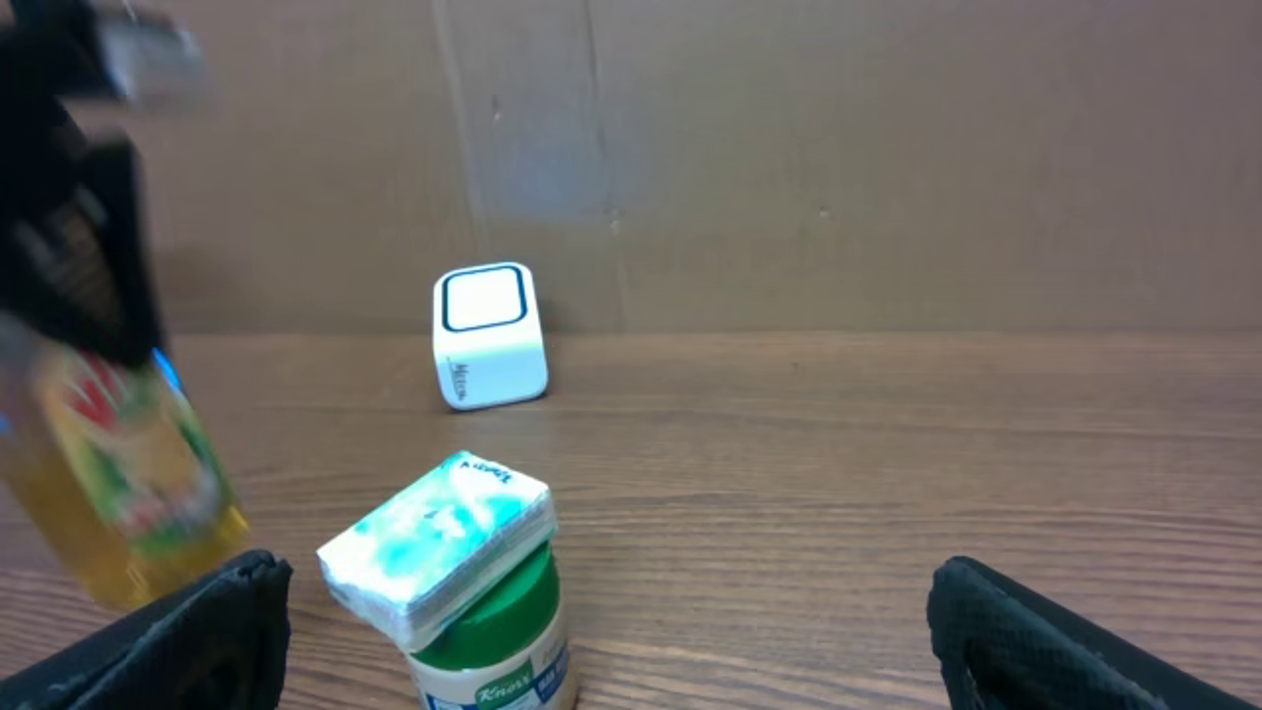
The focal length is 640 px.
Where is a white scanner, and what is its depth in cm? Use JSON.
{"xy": [486, 338], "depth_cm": 52.4}
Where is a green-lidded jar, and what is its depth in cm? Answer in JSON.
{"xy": [493, 661], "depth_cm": 23.3}
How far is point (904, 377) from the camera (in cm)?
51.2
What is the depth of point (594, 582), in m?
0.348
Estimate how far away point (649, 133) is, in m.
0.570
